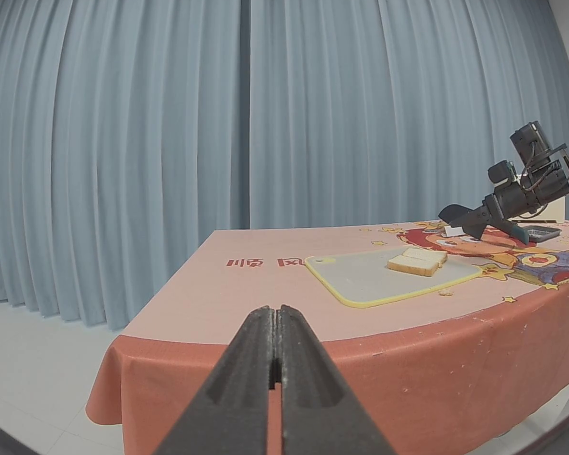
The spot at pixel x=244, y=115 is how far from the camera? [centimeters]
114.7cm

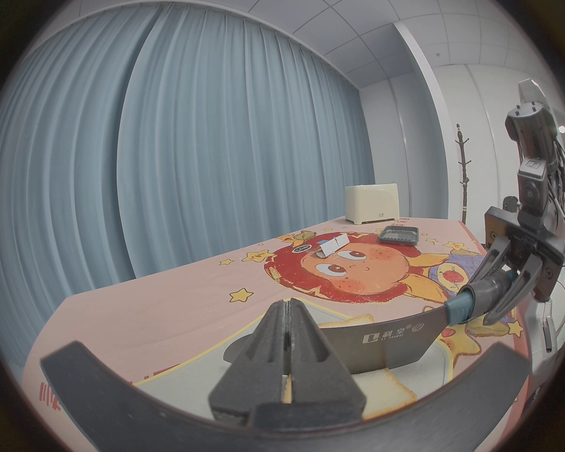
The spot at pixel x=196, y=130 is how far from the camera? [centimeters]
72.4cm

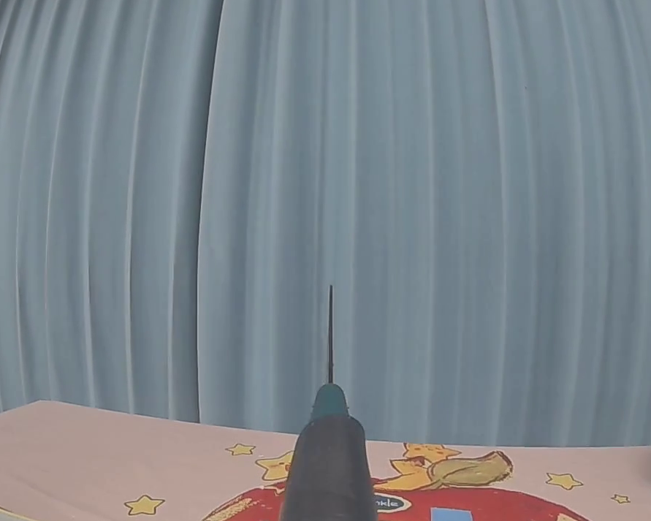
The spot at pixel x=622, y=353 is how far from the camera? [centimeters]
82.2cm

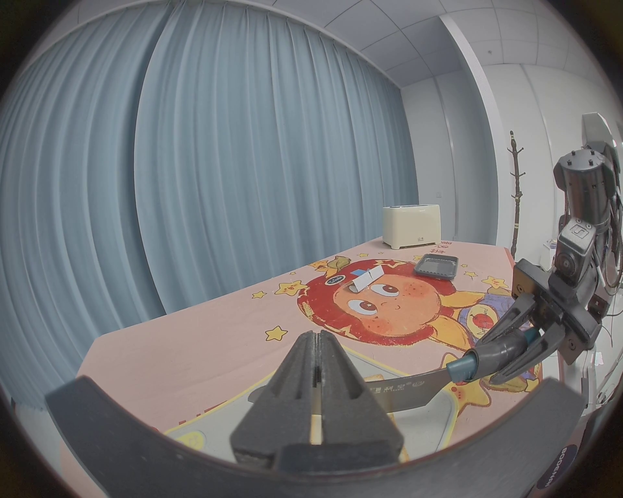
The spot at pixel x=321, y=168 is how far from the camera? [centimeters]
117.2cm

